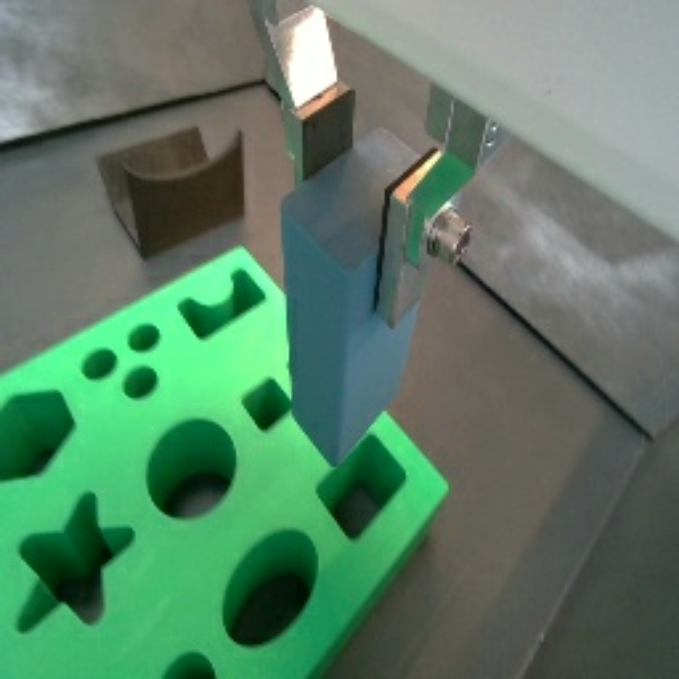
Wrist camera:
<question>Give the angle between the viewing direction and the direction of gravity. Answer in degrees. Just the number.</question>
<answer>45</answer>
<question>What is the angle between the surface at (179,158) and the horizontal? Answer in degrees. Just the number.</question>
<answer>51</answer>
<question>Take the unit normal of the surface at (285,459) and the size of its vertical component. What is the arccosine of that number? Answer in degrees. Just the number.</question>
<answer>0</answer>
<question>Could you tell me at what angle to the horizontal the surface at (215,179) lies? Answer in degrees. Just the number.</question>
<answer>89</answer>
